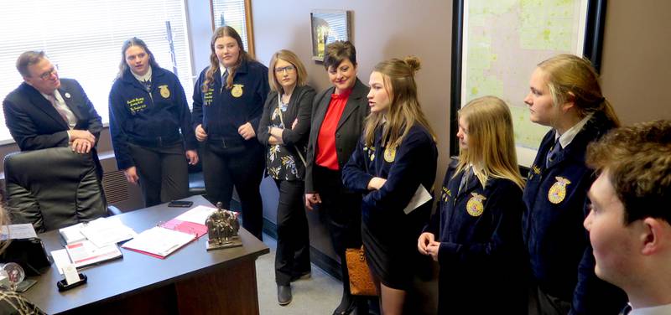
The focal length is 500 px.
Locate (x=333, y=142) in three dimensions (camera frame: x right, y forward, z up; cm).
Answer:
(-1, 261, 8)

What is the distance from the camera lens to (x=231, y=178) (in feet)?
10.9

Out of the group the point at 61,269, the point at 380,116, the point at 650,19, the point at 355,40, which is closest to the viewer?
the point at 650,19

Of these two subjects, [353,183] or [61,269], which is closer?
[61,269]

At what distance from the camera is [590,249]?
1.30 metres

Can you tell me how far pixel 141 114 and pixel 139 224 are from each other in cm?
115

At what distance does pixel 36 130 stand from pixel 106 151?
1413 millimetres

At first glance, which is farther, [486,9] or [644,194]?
[486,9]

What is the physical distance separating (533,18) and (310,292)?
6.71 ft

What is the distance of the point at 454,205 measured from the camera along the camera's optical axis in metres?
1.84

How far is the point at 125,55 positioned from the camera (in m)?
3.16

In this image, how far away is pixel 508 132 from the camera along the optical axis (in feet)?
5.72

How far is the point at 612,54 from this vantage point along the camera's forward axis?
5.31ft

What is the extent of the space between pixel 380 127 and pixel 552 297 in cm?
102

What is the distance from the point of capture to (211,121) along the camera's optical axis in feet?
10.5

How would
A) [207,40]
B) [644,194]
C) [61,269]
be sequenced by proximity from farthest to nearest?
1. [207,40]
2. [61,269]
3. [644,194]

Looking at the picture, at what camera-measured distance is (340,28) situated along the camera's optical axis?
2809 mm

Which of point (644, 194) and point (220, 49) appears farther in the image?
point (220, 49)

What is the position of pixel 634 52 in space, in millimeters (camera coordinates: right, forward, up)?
(938, 1562, 330)

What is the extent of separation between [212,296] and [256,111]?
1.42 meters

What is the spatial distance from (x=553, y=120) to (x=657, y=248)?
700mm

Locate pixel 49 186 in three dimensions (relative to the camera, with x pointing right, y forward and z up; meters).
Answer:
(-1.48, 2.58, -0.15)

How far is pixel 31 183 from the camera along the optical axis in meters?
2.55
